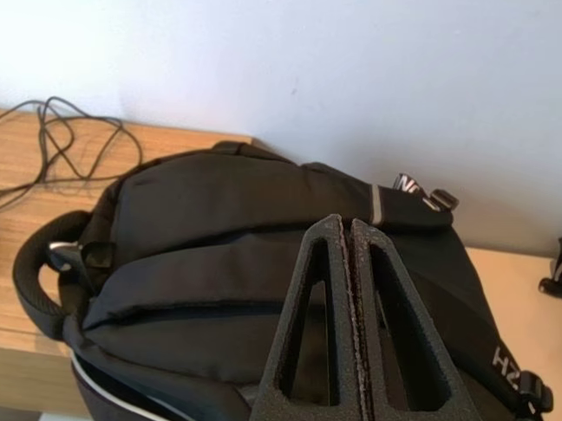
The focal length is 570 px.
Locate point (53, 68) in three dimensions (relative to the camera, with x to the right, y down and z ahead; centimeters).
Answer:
(-31.3, -19.5, 80.3)

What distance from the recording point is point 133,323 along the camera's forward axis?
474 mm

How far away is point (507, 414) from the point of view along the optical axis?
531 mm

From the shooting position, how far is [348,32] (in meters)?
0.69

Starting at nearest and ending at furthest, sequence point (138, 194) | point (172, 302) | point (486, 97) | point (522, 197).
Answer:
1. point (172, 302)
2. point (138, 194)
3. point (486, 97)
4. point (522, 197)

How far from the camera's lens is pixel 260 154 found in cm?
66.4

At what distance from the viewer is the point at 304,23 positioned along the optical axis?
27.40 inches

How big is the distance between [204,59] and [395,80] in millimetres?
248

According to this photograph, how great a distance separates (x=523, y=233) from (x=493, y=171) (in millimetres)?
134

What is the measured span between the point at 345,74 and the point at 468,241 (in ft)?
1.14

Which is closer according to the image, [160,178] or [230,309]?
[230,309]

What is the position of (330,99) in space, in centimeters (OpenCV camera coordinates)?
(6.6, -14.7, 76.1)

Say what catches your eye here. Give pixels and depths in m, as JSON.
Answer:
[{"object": "black fabric backpack", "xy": [195, 299], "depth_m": 0.464}]

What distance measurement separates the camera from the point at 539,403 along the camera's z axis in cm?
53.6

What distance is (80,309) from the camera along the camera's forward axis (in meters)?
0.50

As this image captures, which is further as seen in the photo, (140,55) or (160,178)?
(140,55)

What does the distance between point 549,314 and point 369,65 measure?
1.456 feet

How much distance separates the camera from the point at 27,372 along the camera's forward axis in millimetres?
625
